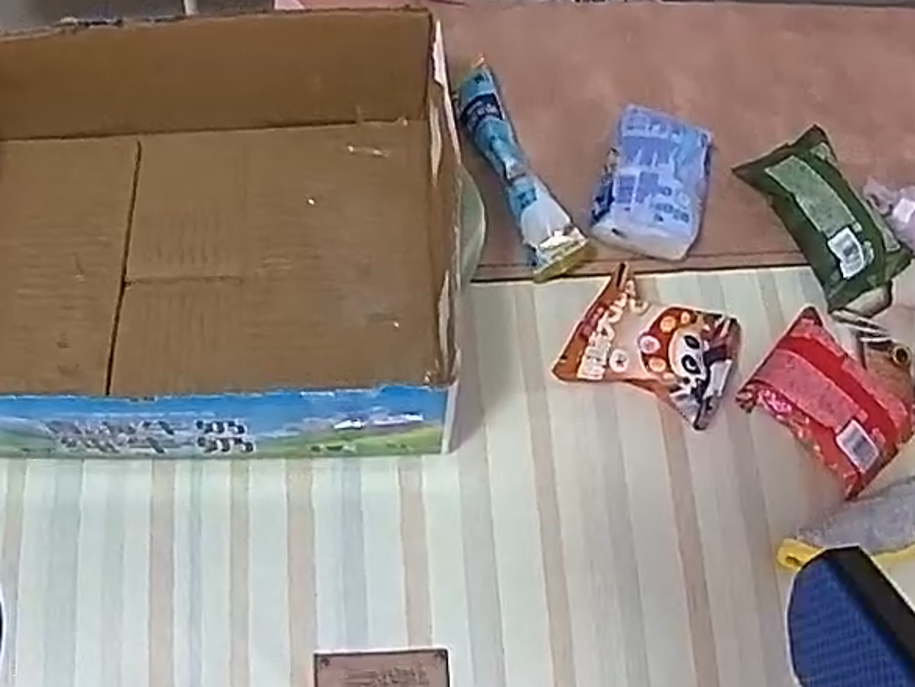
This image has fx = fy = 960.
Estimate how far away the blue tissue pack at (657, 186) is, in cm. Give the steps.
True span ≈ 7.0 cm
Opposite edges: (604, 170), (706, 201)
Span in the image = √((706 − 604)² + (201 − 170)²) = 107 px
Depth = focal length × true span ÷ span in the image = 960 × 7.0 ÷ 107 = 62.8 cm
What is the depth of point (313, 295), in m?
0.592
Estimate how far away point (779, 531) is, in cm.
51.9
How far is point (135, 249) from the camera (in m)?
0.610
